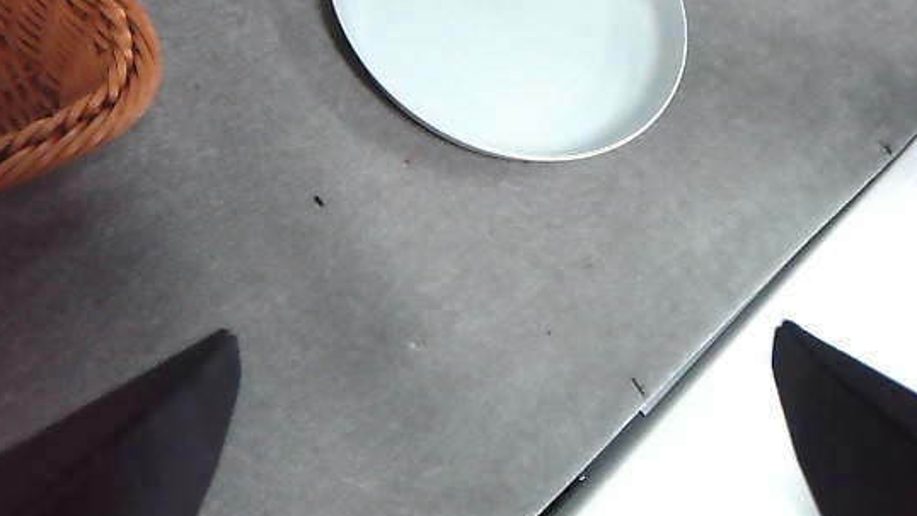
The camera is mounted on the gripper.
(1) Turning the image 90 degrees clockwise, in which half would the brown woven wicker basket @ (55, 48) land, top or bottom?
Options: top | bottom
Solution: top
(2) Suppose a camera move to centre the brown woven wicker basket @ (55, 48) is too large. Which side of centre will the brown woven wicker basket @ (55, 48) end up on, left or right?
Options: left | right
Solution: right
